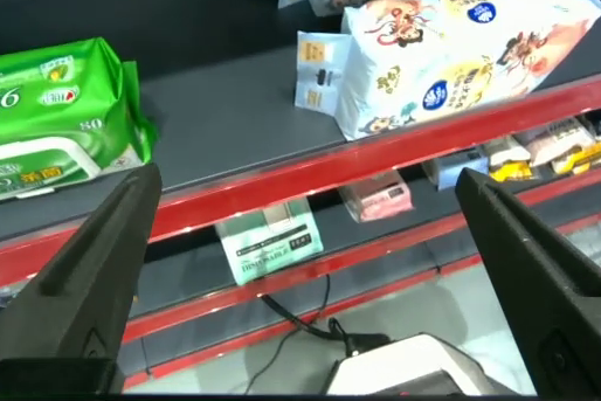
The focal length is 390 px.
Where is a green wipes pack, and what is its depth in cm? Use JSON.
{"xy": [14, 126], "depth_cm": 26.0}
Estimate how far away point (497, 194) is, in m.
0.112
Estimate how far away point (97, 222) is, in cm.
9.7
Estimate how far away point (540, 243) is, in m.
0.095
